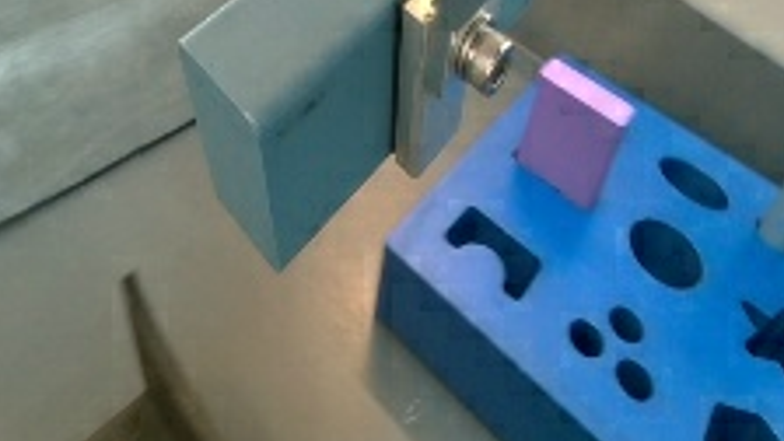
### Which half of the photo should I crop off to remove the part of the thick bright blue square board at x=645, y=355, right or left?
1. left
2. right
2

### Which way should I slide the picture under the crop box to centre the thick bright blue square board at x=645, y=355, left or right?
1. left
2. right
1

